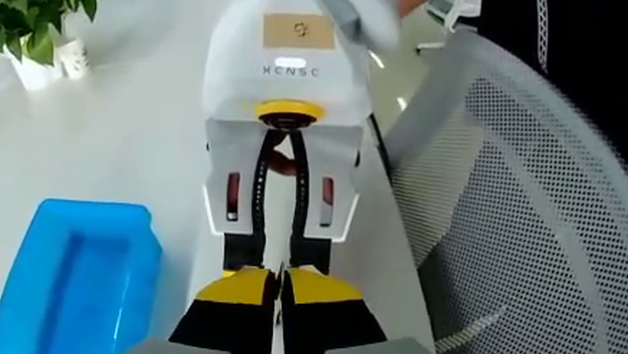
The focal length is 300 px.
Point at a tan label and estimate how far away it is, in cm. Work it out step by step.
Position in the image: (303, 30)
Endpoints: (263, 30), (332, 30)
Size in pixels = 332 − 263 = 69 px
True size ≈ 2.4 cm
Depth = focal length × true size / size in pixels = 300 × 2.4 / 69 = 10.4 cm
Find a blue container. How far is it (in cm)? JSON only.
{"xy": [76, 300], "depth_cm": 19.1}
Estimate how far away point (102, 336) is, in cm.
17.0
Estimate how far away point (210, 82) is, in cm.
11.0
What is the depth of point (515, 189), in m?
0.183
